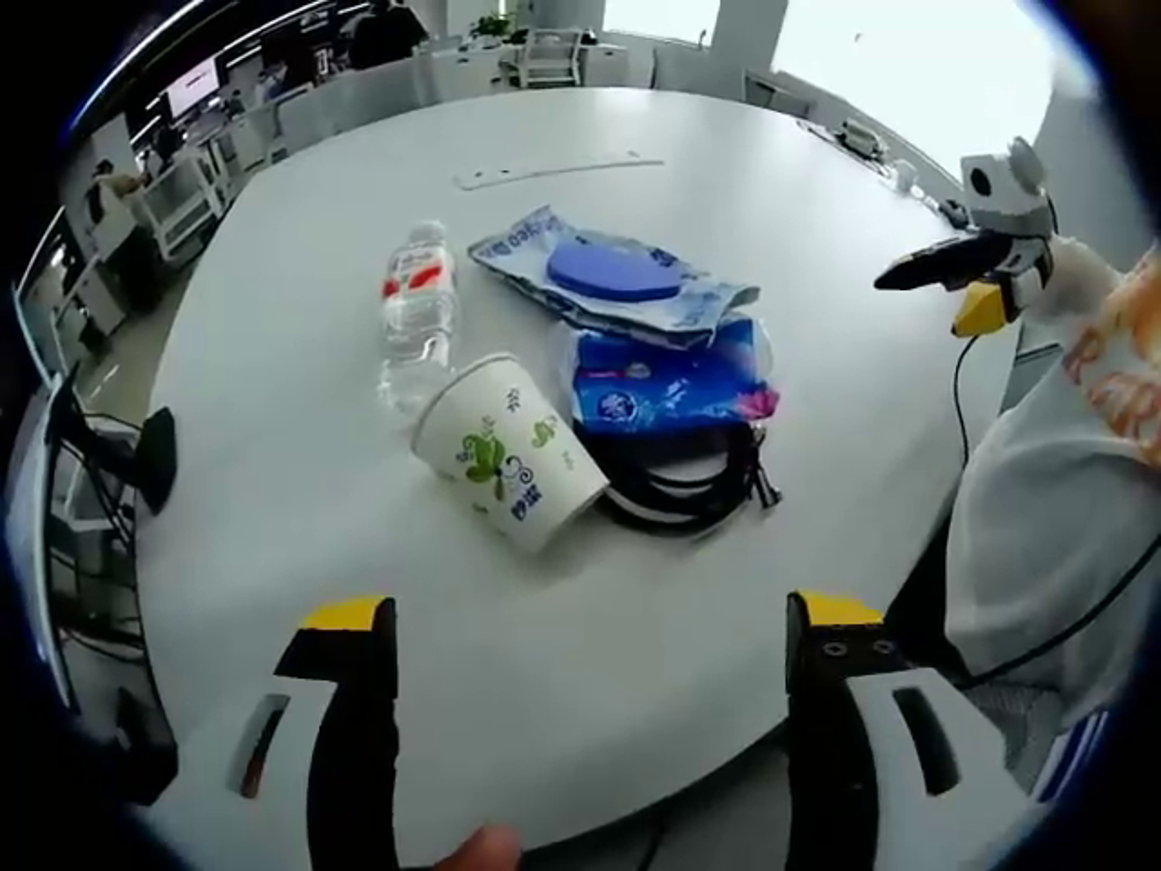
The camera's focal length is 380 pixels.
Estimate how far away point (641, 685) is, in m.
0.167
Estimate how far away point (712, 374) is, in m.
0.231
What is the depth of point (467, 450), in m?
0.165
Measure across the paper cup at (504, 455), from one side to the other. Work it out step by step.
Real size: about 6.2 cm
Opposite edges: (459, 498), (554, 410)
Size in pixels = sqrt((554 - 459)^2 + (498 - 410)^2) = 129 px
